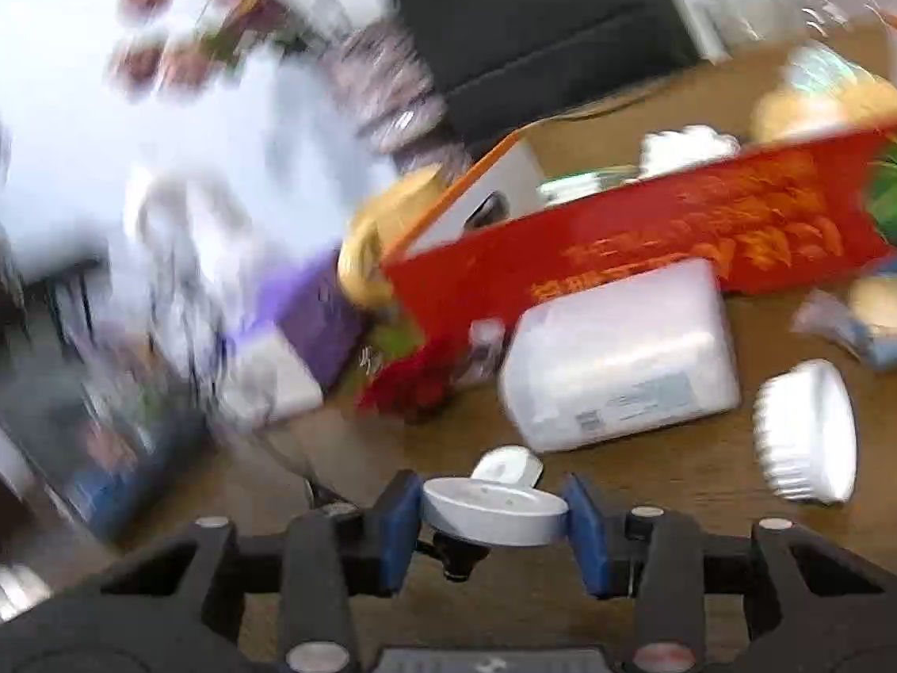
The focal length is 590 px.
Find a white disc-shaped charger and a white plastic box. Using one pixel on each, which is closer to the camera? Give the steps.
White disc-shaped charger: pixel (468, 509), depth ≈ 11.8 cm
White plastic box: pixel (631, 355), depth ≈ 19.7 cm
Comparison: 11.8 < 19.7
Closer: white disc-shaped charger
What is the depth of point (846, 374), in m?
0.18
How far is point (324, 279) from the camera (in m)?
0.44
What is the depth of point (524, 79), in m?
0.53
